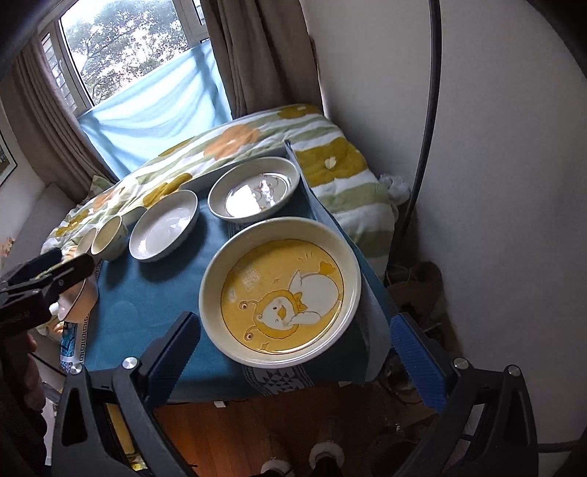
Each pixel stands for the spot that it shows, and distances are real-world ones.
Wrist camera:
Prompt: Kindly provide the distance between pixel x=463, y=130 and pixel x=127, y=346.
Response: 78.9 cm

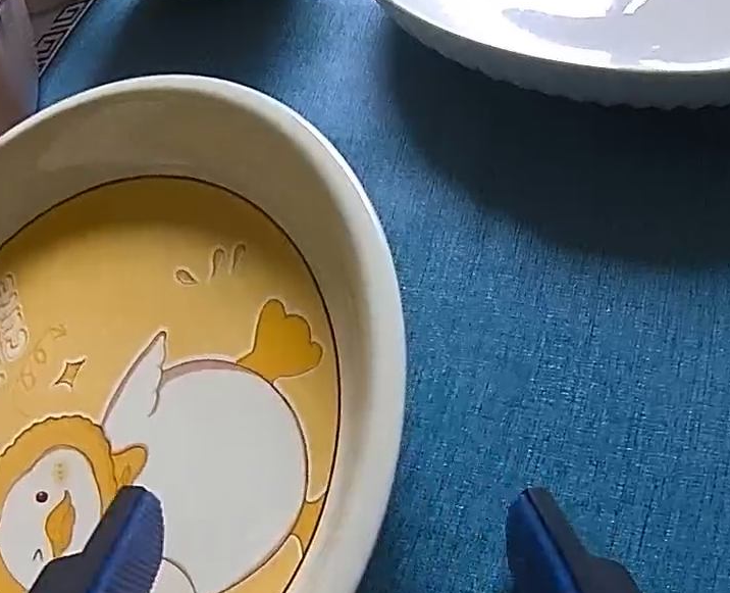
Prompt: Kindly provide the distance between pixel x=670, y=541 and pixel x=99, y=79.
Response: 25.7 cm

